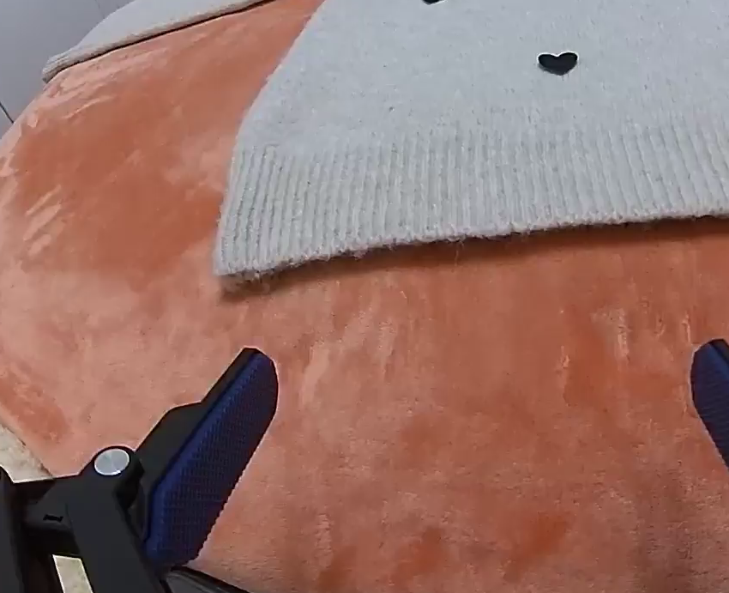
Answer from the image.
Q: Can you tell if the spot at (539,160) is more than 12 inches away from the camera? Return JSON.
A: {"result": false}
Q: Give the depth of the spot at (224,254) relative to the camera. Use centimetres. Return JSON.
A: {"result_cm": 20.8}
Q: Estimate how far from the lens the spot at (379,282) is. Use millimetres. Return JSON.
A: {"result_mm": 196}
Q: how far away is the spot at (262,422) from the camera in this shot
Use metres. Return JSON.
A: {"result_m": 0.113}
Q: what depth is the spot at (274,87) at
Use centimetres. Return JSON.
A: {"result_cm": 27.8}
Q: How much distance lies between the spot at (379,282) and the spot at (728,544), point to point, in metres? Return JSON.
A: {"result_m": 0.147}
